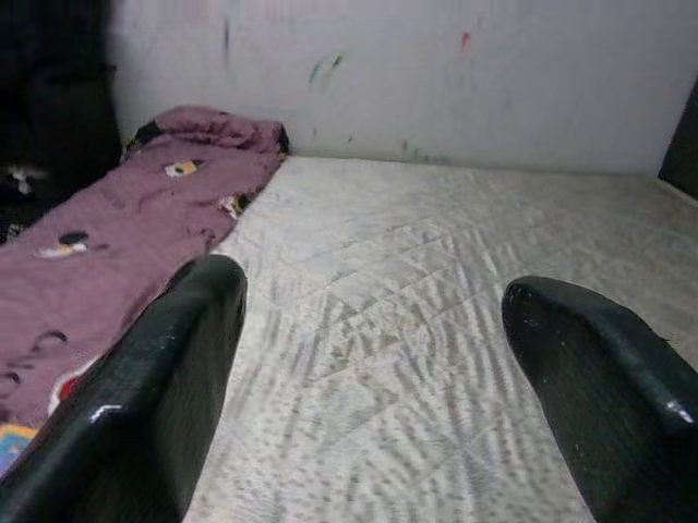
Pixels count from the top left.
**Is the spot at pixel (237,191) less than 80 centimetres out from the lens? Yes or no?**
no

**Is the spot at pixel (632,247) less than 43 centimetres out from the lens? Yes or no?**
no

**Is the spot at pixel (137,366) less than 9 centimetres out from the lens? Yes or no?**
yes

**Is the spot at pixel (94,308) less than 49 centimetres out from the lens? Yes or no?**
no

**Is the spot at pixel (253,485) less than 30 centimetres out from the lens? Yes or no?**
no

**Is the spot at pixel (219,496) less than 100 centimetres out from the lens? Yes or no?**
yes

